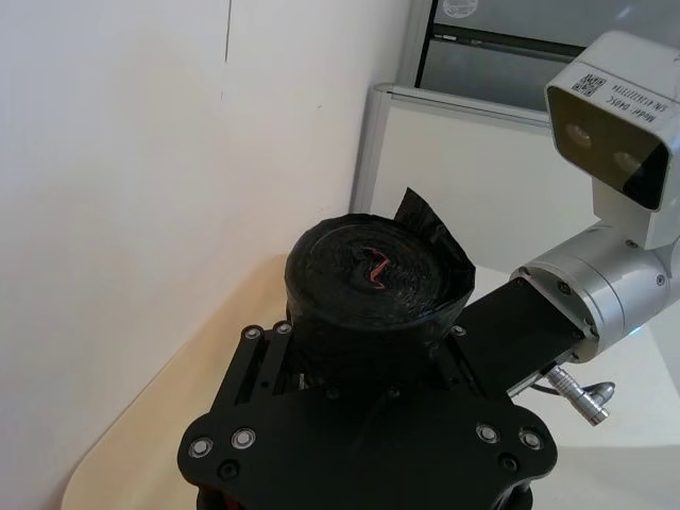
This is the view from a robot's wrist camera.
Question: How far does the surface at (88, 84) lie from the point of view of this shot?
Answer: About 197 mm.

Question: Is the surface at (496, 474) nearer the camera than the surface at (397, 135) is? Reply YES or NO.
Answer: YES.

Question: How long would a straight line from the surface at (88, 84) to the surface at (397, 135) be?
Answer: About 685 mm.

